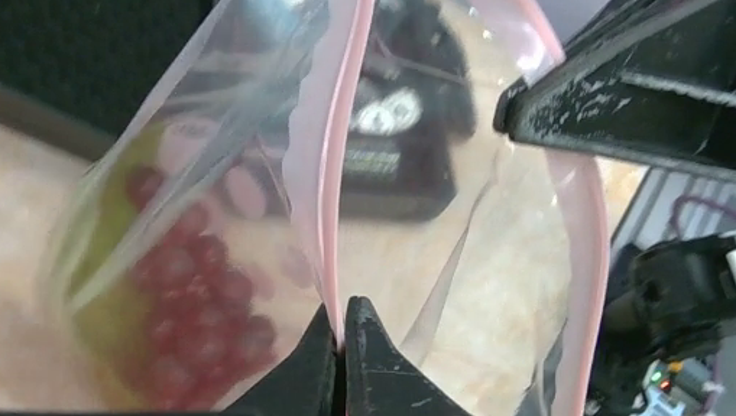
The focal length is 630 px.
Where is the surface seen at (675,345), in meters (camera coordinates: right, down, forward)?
(0.239, 0.108, 0.488)

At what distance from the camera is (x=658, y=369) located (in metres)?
0.587

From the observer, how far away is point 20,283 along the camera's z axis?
1.555 ft

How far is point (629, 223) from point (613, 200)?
0.030 metres

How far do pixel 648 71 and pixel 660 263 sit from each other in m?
0.352

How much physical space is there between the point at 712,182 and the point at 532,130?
64.2 cm

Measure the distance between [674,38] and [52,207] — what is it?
48.0 cm

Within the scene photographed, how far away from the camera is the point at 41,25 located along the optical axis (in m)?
0.432

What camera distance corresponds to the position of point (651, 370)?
0.581 m

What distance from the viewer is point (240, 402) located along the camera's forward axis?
8.5cm

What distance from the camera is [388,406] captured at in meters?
0.083

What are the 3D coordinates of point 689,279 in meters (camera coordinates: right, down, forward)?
(0.242, 0.054, 0.476)

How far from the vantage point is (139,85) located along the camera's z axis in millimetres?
493

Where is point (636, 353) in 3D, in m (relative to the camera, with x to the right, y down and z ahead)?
(0.234, 0.127, 0.546)

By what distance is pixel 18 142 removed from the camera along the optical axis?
0.526m

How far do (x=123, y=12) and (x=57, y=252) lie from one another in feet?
0.664

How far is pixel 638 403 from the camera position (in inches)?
22.09
